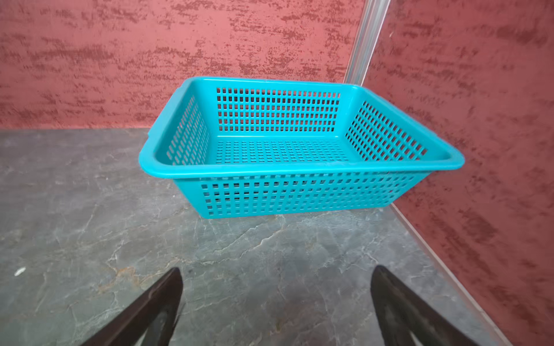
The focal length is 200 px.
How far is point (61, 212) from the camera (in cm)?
24.2
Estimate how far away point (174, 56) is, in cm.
37.0
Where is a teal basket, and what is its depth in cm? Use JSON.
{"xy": [260, 147], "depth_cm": 38.9}
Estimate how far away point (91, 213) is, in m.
0.245
